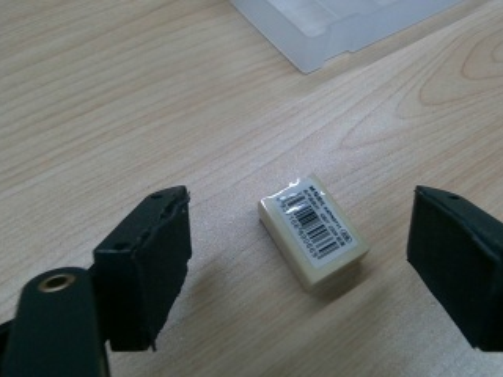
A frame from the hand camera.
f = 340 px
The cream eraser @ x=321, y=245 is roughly 23 millimeters across.
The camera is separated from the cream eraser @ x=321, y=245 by 106 millimeters.
